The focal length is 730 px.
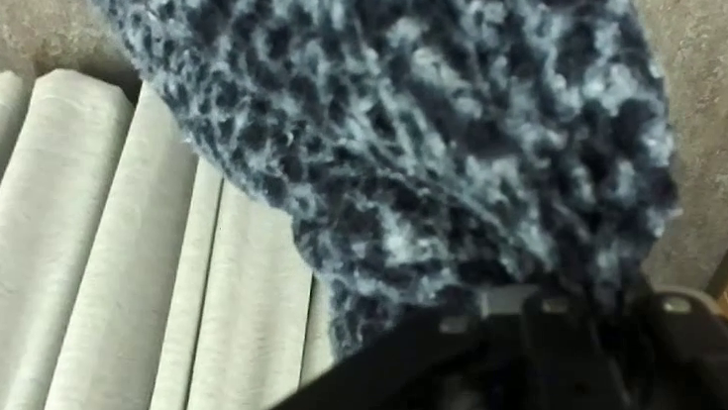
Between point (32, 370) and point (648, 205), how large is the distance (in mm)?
1301

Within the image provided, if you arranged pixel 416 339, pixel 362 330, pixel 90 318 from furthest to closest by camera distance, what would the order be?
pixel 90 318, pixel 362 330, pixel 416 339

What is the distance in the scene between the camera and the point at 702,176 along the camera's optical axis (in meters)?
2.004

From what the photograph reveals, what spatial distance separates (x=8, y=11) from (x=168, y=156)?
0.521 meters

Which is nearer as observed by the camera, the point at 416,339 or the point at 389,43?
the point at 416,339

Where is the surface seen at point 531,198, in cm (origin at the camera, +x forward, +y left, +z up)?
(14.5, -3.4, 0.1)

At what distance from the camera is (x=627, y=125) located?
136mm

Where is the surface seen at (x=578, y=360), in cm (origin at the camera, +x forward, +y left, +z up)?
(10.2, -3.1, -2.2)

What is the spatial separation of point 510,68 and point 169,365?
48.74 inches

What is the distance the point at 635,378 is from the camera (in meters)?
0.126

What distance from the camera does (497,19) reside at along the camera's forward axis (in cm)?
14.7

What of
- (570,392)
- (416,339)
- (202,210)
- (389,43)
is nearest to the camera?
(570,392)

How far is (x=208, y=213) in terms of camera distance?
1501 millimetres

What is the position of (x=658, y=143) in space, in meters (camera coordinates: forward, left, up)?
(0.136, -0.057, 0.012)

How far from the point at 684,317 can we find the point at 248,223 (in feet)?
4.555

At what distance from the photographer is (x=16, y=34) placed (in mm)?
1733

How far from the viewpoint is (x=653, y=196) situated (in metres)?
0.137

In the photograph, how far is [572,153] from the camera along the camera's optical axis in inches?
5.55

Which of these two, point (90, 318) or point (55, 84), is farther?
point (55, 84)

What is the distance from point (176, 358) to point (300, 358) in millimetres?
211

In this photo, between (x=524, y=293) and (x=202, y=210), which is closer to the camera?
(x=524, y=293)

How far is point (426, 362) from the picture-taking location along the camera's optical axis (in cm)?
11.0
